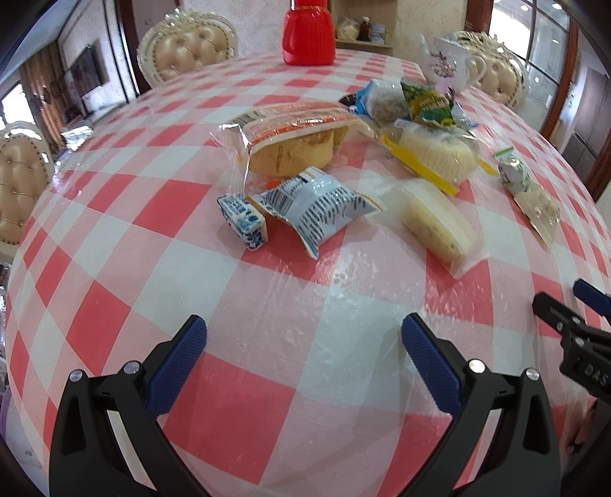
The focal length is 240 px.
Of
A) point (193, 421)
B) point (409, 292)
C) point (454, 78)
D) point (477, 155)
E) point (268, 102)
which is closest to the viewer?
point (193, 421)

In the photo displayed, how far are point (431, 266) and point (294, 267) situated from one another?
8.7cm

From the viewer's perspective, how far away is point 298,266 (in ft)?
0.45

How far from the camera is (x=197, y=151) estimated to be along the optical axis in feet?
0.71

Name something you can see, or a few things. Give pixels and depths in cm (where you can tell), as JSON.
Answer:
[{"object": "clear-wrapped pale cake slice", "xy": [439, 226]}, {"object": "silver barcode-printed packet", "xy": [317, 210], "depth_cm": 12.8}]

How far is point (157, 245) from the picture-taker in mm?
146

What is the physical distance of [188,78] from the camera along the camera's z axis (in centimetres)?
48.9

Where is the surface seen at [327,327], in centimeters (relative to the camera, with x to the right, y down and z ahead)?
(1.2, 3.8, 11.6)

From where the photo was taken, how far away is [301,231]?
130 millimetres

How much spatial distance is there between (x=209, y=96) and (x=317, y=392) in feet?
1.52

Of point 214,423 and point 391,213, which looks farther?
point 391,213

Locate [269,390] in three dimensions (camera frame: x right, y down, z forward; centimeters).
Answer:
(-1.7, 6.6, 9.7)

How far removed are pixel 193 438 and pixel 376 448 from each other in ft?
0.29

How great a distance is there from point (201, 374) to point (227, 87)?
48.0cm

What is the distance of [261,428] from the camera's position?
8.6cm

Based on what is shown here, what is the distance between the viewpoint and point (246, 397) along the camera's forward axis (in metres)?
0.10

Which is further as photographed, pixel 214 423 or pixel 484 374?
pixel 214 423

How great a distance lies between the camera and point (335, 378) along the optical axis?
0.330 feet
